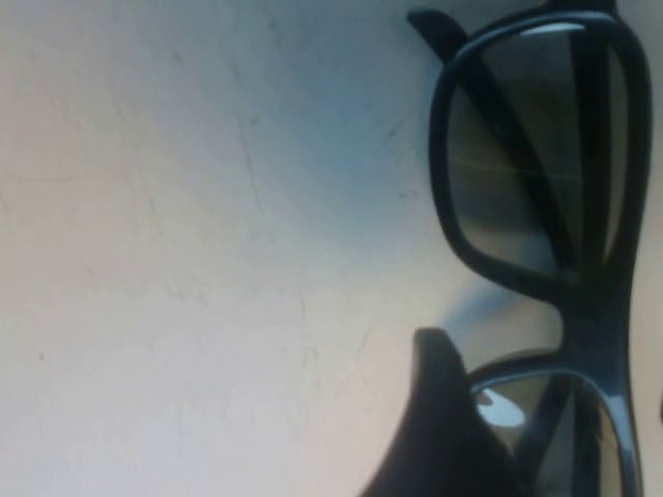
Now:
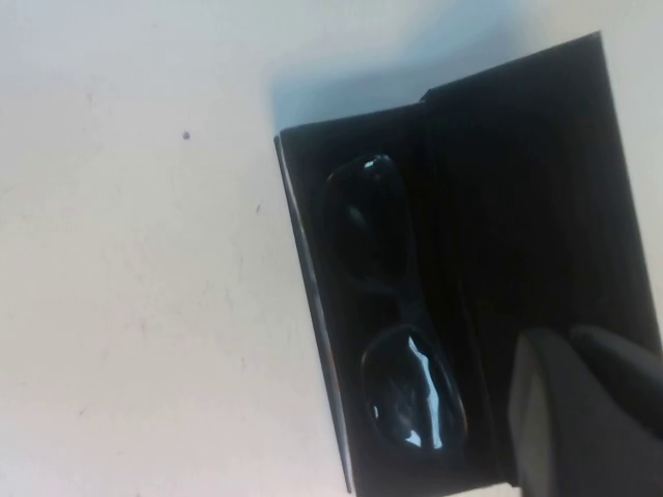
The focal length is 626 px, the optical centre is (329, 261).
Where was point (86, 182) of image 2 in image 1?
out of view
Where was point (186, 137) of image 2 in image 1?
out of view
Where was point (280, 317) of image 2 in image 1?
out of view
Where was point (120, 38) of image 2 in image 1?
out of view
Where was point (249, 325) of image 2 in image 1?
out of view
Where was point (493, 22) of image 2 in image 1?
out of view
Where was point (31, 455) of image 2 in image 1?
out of view
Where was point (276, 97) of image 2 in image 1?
out of view
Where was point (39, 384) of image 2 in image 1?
out of view
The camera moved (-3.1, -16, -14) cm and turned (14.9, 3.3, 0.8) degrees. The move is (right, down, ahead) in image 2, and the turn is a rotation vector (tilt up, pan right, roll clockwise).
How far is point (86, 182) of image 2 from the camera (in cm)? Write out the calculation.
Same point in image 1: out of view, so can't triangulate
Estimated depth ≈ 28.9 cm
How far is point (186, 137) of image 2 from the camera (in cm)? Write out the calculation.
Same point in image 1: out of view, so can't triangulate
Estimated depth ≈ 29.3 cm
